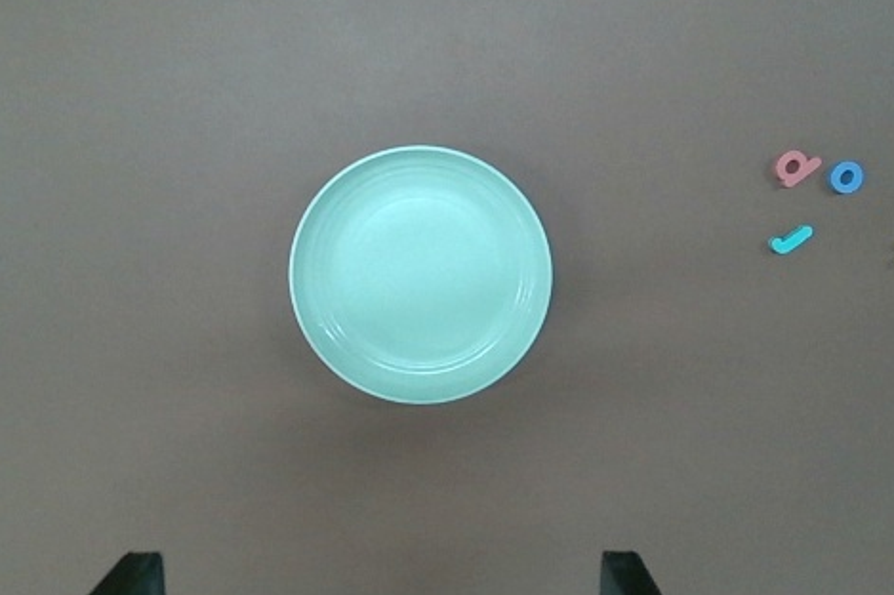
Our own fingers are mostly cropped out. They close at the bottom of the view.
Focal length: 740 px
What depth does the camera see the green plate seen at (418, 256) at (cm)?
about 57.4 centimetres

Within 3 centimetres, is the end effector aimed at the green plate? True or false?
false

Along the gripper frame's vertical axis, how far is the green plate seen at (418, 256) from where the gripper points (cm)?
up 5.1 centimetres

